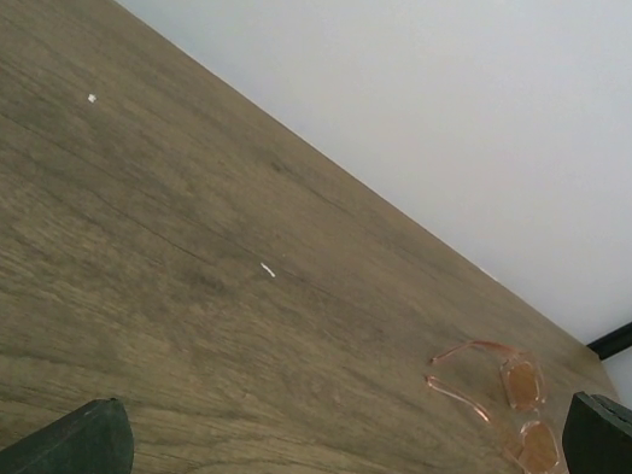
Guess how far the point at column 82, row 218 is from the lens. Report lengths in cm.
Its depth is about 29.2cm.

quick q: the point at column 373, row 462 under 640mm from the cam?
yes

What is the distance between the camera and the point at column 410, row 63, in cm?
Maybe 53.5cm.

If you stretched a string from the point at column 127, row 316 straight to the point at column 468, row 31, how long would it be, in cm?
The distance is about 45.3cm.

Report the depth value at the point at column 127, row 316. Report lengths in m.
Around 0.270m.

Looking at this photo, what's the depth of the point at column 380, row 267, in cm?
Depth: 50.1cm.

